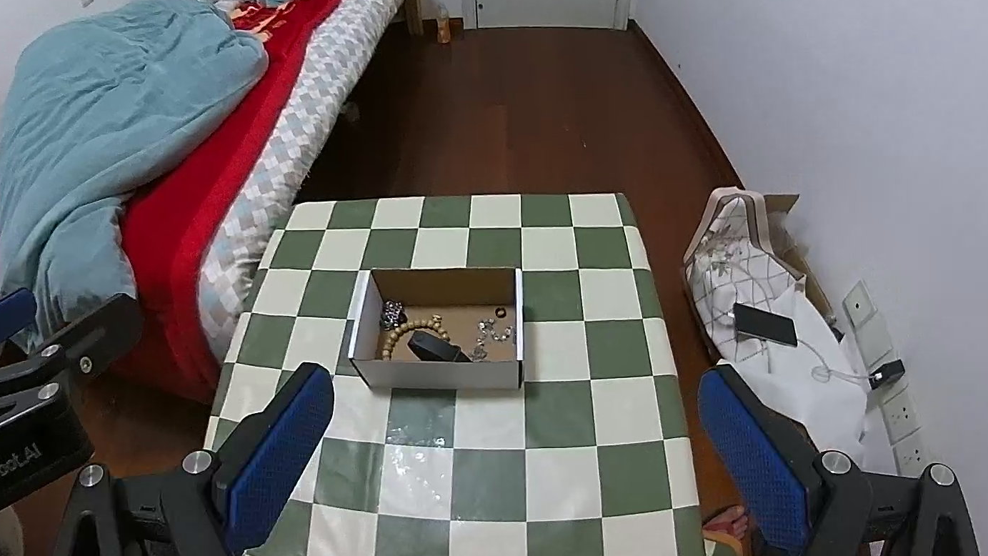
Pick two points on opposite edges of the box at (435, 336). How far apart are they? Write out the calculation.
Real size ≈ 13.5 cm
Endpoints: (435, 269), (435, 389)
Size in pixels = 389 - 269 = 120 px
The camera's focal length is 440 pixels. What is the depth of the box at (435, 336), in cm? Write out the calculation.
Distance from the camera = focal length · real size / size in pixels = 440 · 13.5 / 120 = 49.5 cm
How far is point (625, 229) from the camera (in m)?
0.624
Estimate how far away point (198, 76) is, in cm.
72.4
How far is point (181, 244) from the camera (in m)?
0.533
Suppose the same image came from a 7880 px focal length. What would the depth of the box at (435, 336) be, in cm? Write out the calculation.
Distance from the camera = focal length · real size / size in pixels = 7880 · 13.5 / 120 = 886.5 cm
